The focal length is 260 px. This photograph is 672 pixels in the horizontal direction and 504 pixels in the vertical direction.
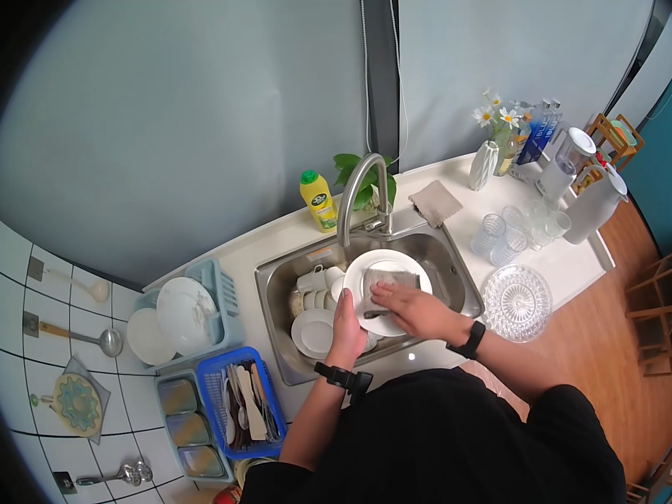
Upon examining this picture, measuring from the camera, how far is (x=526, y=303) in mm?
587

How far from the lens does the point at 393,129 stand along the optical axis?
706mm

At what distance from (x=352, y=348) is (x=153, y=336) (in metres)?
0.70

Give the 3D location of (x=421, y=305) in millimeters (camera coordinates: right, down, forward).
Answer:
(147, 93, 426)

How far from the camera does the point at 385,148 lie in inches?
30.63

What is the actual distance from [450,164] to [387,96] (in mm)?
339

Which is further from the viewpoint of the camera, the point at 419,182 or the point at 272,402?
the point at 419,182

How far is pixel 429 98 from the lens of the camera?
642 mm

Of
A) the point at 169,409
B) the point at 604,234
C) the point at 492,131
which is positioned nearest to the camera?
the point at 492,131

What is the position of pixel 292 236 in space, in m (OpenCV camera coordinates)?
(-0.140, -0.049, 0.824)

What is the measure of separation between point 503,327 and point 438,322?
1.133 ft

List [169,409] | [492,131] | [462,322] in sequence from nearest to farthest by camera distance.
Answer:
[462,322] → [492,131] → [169,409]

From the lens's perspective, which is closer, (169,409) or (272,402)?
(272,402)

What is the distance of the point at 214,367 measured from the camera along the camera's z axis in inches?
25.29

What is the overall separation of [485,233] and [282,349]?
66.5 centimetres

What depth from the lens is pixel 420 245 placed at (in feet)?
2.62

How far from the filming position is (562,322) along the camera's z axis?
1.12 metres

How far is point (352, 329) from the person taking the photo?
0.48m

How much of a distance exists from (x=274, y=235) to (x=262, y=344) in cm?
34.2

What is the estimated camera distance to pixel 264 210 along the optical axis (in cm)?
97.2

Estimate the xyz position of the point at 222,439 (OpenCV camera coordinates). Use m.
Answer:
(-0.347, 0.521, 0.539)

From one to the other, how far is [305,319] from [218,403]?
401 millimetres
